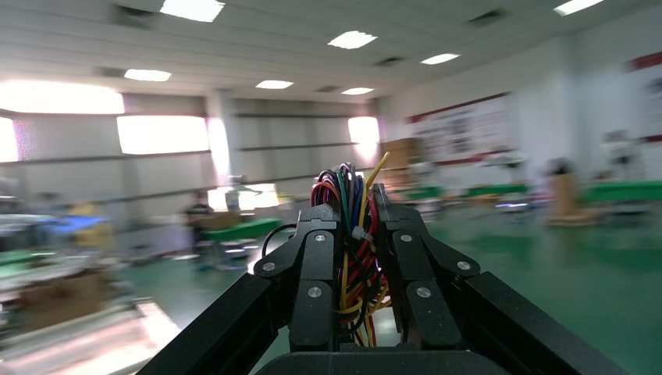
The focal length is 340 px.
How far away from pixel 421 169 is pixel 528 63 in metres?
2.49

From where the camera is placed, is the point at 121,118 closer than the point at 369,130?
Yes

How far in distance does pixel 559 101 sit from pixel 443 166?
2.06 metres

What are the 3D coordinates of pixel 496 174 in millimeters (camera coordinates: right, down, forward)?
(2797, -288, 5836)

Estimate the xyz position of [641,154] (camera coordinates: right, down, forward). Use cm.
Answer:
(416.1, -50.1, 455.8)

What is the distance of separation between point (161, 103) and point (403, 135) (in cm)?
447.0

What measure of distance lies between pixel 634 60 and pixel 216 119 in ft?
20.57

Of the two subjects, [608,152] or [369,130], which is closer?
[608,152]

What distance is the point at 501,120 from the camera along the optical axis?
5.73m

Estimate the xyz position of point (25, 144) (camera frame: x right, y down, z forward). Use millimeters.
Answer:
(-4241, -650, 4640)

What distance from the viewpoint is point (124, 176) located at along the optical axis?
528.5 cm

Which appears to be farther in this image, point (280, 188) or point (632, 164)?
point (280, 188)

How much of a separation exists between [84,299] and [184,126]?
488.6cm

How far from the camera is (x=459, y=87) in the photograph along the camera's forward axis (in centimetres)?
615.5

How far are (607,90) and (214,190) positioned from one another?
6.24 m

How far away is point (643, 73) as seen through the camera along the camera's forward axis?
451.2cm

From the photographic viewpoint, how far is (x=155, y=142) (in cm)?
556.7

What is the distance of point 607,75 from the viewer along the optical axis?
4740mm

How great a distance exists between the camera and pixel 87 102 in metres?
5.01

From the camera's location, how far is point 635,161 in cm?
459.7

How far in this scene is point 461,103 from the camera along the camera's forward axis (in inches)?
241.84
